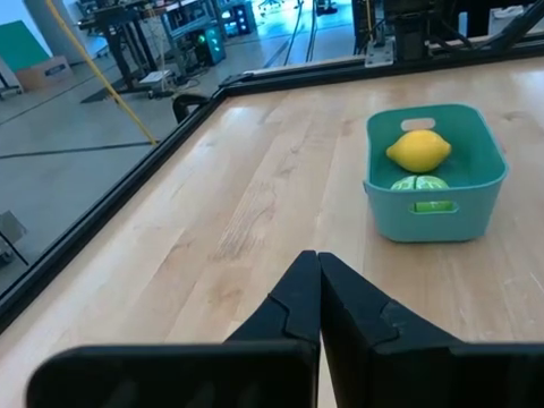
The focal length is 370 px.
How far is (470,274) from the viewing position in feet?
0.85

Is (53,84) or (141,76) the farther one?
(53,84)

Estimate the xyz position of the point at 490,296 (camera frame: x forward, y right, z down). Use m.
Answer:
(0.241, 0.149, 0.063)

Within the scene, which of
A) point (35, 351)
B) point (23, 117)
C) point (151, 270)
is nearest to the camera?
point (35, 351)

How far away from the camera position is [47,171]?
9.334 ft

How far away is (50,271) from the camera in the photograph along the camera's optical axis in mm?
370

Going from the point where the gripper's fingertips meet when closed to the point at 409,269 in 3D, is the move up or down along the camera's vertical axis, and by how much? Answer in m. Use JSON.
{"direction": "down", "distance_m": 0.030}

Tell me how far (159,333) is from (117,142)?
3.05 metres

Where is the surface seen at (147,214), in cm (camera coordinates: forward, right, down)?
(43.3, -14.4, 1.3)

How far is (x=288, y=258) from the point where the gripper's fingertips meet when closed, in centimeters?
21.1

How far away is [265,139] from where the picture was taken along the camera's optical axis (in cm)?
53.4

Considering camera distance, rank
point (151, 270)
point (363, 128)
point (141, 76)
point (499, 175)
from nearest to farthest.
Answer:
point (499, 175)
point (151, 270)
point (363, 128)
point (141, 76)

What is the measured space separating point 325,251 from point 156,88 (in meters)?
3.76

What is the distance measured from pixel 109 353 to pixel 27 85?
6.21m

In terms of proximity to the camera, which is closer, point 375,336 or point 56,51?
point 375,336

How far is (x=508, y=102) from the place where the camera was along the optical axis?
463mm

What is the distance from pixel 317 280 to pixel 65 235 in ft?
1.30

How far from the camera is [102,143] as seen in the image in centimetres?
309.1

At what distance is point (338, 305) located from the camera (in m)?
0.08

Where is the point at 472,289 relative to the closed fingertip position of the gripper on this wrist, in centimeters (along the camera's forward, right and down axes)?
(14.0, 12.5, 4.0)

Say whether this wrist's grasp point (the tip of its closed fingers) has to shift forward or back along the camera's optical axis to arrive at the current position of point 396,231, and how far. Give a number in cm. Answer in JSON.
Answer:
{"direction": "forward", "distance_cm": 18.2}

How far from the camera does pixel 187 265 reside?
1.116 feet

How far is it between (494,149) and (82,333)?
1.187 feet

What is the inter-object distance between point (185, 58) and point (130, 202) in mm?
3927

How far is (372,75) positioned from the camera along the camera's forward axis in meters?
0.65

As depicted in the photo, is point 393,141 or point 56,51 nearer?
point 393,141

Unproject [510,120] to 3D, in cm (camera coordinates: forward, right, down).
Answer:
(42.4, 28.5, -10.0)
